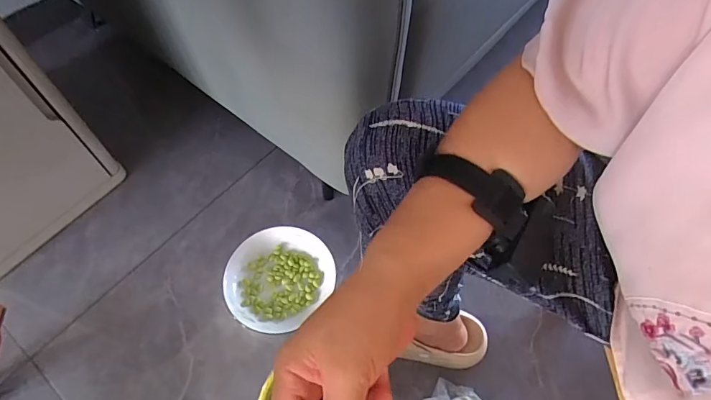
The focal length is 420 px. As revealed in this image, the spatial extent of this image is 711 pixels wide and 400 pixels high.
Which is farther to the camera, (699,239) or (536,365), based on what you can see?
(536,365)

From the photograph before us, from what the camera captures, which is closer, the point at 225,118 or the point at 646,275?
the point at 646,275

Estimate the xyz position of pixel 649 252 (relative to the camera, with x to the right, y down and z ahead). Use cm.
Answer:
(18.4, 3.3, 26.4)

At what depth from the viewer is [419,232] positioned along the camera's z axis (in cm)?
27.2

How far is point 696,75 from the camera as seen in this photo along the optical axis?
0.21 metres

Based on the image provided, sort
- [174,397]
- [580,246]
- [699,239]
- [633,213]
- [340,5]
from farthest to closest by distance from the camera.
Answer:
[174,397] → [340,5] → [580,246] → [633,213] → [699,239]

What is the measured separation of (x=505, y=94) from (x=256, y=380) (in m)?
0.56

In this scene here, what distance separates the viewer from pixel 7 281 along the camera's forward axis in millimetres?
743

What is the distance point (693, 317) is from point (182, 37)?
0.72 meters

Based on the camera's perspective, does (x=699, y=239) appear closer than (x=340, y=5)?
Yes

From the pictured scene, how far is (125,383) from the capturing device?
25.51 inches

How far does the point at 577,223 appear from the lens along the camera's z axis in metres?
0.36

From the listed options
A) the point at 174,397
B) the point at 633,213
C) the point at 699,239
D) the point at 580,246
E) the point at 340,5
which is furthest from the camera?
the point at 174,397

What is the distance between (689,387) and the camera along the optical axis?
251 mm

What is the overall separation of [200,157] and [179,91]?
149mm

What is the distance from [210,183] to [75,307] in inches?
12.96

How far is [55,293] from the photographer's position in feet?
2.51

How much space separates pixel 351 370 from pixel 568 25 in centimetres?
25.7

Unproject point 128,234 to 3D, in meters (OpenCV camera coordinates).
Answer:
(-0.426, 0.066, 0.796)

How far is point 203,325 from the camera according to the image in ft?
2.27

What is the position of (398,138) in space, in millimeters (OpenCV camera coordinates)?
(35, -50, 346)

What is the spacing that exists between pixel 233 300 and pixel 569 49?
587 millimetres

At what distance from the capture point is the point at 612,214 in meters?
0.28
